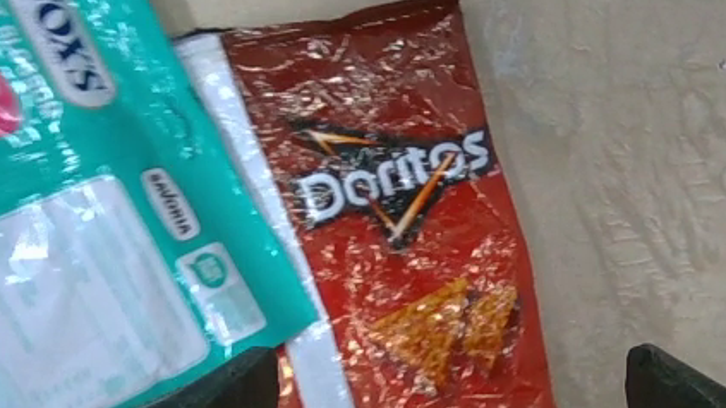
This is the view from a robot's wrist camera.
Query: How far forward is the teal pouch, measured from the fingertips along where the gripper points in centimetres? Just the number.
Result: 3.7
Query: How far do I need to slide sideways to line up with the teal pouch in centimetres?
Result: left by 9.6
